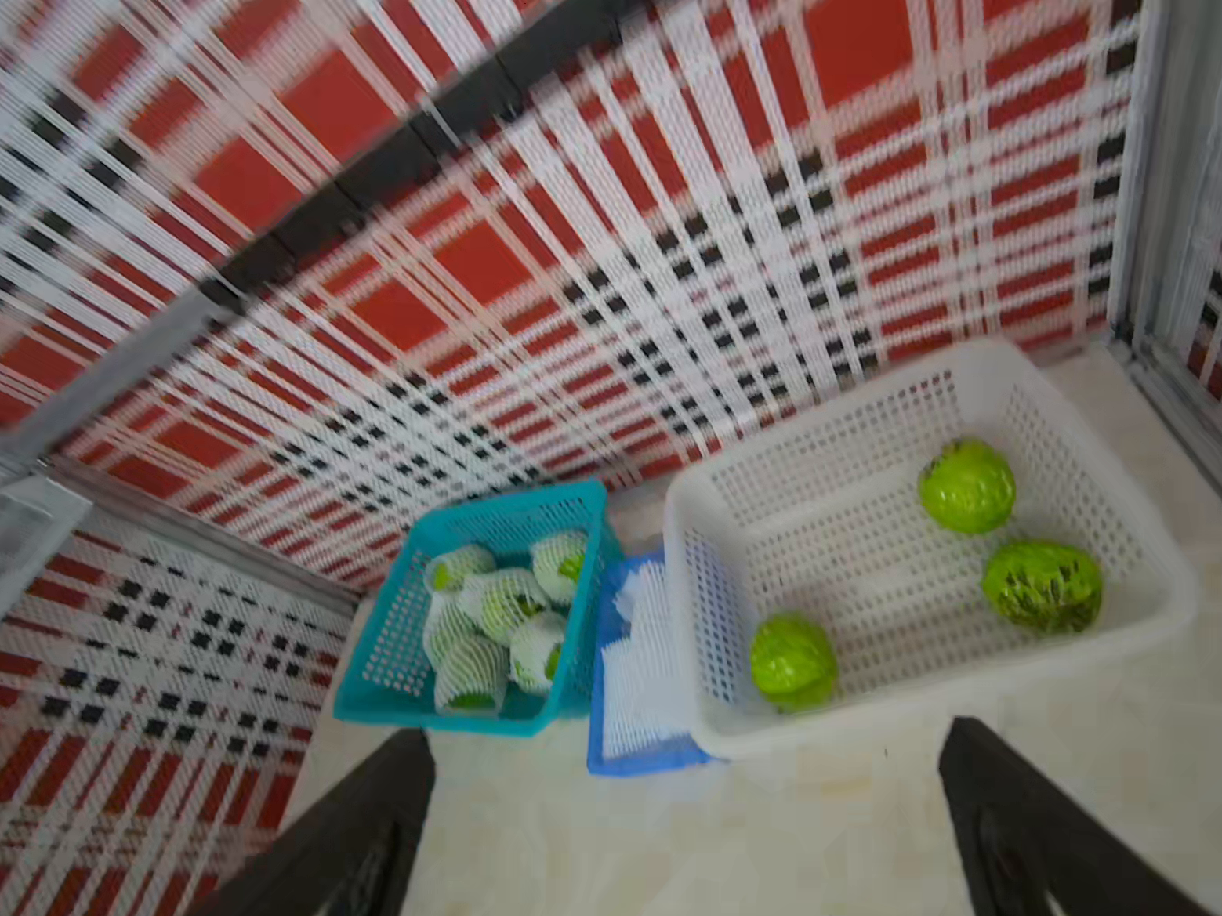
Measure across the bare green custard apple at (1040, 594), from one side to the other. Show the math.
Actual span ≈ 6.2 cm
Edge pixels: (1030, 629), (1056, 543)
Span in the image = √((1056 - 1030)² + (629 - 543)²) = 90 px
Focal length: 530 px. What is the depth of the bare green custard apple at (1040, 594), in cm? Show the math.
Distance = focal length · actual span / span in the image = 530 · 6.2 / 90 = 36.5 cm
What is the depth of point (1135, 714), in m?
0.369
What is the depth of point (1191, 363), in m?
0.503
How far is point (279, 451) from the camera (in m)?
0.685
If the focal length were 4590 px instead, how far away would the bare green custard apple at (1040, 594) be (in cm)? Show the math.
Distance = focal length · actual span / span in the image = 4590 · 6.2 / 90 = 316.2 cm
